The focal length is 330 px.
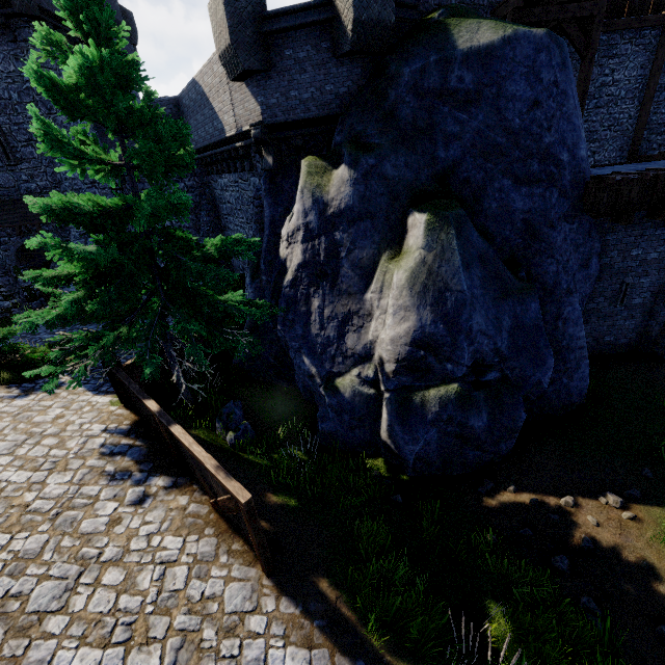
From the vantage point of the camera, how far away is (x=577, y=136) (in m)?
9.16

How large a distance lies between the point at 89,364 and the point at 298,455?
552 cm

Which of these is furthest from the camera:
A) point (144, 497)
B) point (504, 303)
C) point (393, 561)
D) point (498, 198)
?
point (498, 198)

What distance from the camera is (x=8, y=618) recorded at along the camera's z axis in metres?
4.71

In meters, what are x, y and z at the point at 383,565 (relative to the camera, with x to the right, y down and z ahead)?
(0.94, 4.25, 6.05)

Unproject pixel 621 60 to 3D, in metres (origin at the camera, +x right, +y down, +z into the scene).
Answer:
(11.88, -11.15, 13.65)

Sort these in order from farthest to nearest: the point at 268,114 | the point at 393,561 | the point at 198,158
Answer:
the point at 198,158
the point at 268,114
the point at 393,561

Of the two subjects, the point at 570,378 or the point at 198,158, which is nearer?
the point at 570,378

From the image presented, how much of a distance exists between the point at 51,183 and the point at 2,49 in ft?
19.1

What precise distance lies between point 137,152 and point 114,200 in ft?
4.50

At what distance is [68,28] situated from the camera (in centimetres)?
1730

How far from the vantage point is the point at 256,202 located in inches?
520

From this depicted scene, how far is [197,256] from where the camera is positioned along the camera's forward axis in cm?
831

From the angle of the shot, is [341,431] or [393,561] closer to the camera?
[393,561]

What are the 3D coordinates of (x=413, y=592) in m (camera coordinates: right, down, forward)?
(1.37, 4.43, 5.66)

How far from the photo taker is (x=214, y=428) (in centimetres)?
937

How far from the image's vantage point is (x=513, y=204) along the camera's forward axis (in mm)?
8797

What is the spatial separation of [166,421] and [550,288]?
9.95m

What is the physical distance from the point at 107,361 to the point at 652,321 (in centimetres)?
1628

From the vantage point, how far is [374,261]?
8867 mm

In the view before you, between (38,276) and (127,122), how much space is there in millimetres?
3806

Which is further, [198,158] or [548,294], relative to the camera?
[198,158]

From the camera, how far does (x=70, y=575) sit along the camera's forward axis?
528 cm
